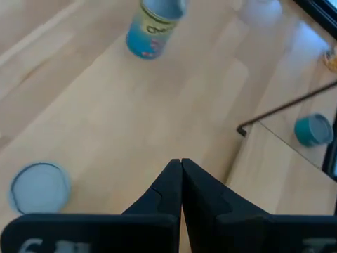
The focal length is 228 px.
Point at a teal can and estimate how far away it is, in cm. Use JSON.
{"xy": [313, 130], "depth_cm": 44.3}
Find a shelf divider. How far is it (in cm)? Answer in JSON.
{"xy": [288, 106], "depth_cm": 32.0}
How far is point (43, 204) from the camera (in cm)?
25.4
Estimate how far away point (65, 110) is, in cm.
32.2
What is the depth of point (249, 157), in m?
0.355
